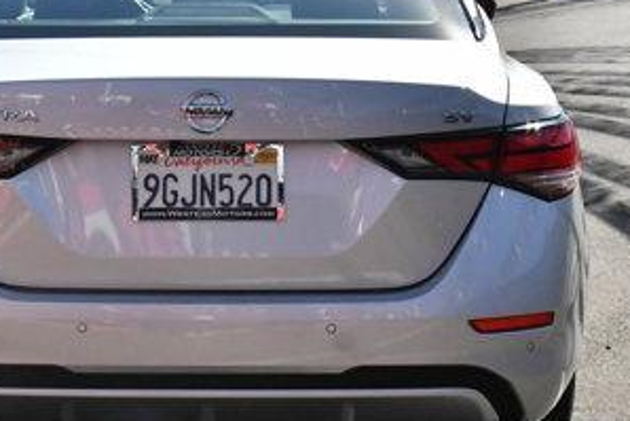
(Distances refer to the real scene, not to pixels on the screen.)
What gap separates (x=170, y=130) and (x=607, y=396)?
2279mm

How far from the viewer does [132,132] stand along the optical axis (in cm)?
382

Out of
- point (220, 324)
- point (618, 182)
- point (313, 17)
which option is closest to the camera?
point (220, 324)

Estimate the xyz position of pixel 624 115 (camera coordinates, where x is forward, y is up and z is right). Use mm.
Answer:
(11604, 632, 2043)

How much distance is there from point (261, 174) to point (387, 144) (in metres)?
0.29

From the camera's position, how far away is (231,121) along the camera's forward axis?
381 centimetres

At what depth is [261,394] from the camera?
387 cm

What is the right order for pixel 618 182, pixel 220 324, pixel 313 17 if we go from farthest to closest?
1. pixel 618 182
2. pixel 313 17
3. pixel 220 324

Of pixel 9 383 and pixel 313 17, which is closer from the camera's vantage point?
pixel 9 383

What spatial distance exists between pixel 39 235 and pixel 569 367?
1.32 meters

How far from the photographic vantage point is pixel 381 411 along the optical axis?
3969 millimetres

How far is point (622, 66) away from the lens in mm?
14276

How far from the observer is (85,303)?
3.83 m

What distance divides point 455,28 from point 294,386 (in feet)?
3.90

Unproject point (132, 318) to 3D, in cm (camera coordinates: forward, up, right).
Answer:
(381, -24, -40)

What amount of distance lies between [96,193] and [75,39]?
1.99 ft

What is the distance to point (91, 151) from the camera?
3854mm

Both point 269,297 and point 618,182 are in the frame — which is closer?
point 269,297

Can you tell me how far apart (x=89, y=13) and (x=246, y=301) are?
1.19 metres

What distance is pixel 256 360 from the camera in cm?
383

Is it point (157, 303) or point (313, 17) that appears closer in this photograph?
point (157, 303)

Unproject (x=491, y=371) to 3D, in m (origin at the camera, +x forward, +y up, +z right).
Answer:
(4.00, -0.37, 0.40)

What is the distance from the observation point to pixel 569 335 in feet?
13.7
